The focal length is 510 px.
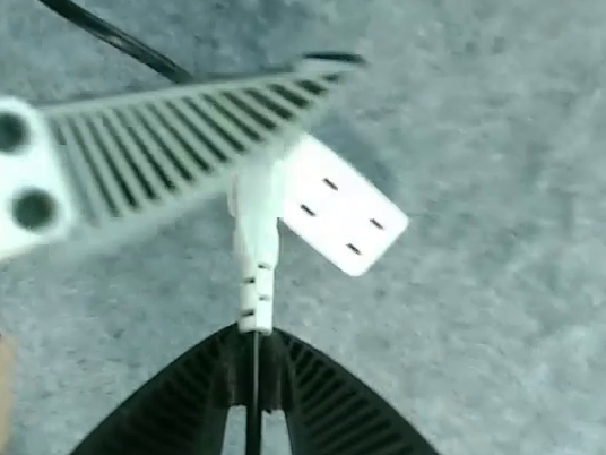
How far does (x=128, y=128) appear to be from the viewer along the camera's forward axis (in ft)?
0.26

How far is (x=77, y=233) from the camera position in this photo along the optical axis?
0.07 m

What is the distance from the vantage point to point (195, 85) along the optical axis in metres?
0.09

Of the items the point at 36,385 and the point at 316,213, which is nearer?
the point at 316,213

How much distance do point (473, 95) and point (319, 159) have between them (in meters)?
0.06

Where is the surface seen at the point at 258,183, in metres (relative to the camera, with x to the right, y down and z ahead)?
(-0.010, -0.010, 0.119)

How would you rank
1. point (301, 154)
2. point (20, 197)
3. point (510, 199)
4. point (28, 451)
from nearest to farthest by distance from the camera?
1. point (20, 197)
2. point (301, 154)
3. point (510, 199)
4. point (28, 451)

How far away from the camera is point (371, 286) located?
19.9cm

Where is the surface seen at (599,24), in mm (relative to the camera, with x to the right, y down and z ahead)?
(102, -70, 177)

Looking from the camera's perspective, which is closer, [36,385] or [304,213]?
[304,213]

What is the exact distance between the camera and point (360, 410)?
97mm

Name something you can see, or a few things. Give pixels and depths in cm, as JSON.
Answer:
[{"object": "outlet socket", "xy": [343, 223], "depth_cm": 17.2}]

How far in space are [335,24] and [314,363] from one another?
116mm

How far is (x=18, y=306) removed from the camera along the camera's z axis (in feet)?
0.64

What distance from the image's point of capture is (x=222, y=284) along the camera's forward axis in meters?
0.20

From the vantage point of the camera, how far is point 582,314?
20.5 centimetres

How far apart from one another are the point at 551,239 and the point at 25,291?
20.2 cm
